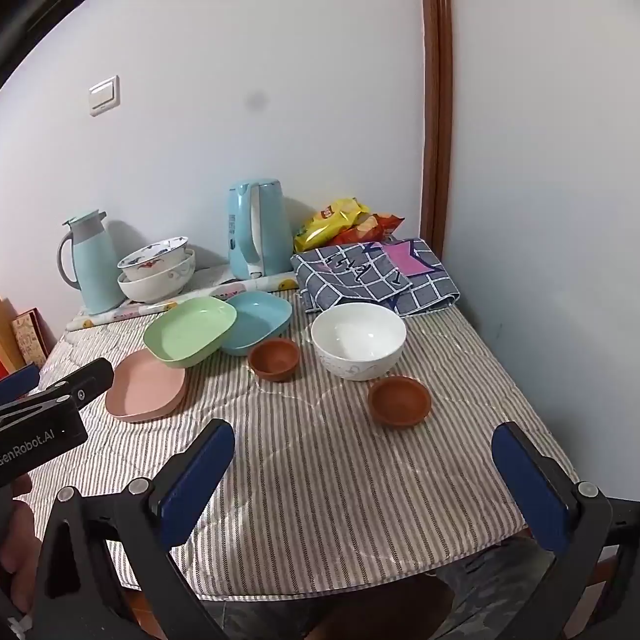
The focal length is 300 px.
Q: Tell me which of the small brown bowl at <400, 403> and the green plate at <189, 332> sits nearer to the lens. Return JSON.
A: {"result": "small brown bowl"}
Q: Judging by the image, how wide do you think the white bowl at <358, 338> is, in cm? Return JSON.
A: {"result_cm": 11.8}
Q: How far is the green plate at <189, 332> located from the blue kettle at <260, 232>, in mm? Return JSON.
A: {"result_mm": 237}
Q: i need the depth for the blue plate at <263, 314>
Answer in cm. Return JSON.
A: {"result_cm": 50.3}
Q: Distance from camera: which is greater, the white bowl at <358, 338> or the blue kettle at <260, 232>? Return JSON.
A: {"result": "blue kettle"}
